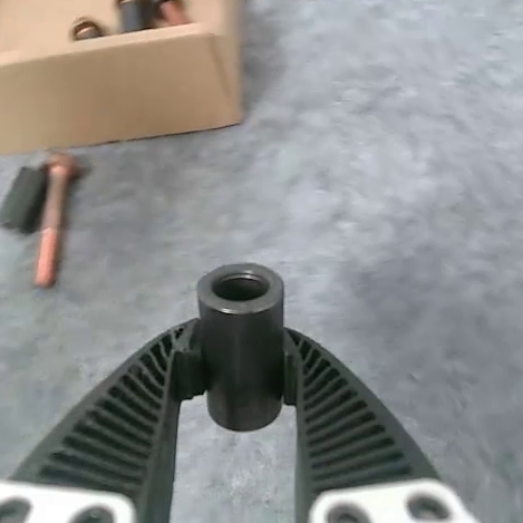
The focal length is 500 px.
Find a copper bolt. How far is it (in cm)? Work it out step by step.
Pixel: (61, 165)
Edge pixels: (50, 285), (62, 154)
Size in pixels = √((62 - 50)² + (285 - 154)²) = 132 px
Actual size ≈ 7.2 cm
Distance = focal length · actual size / size in pixels = 500 · 7.2 / 132 = 27.3 cm
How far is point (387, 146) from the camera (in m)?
0.262
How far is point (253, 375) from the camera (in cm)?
11.5
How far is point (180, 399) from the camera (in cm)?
11.2
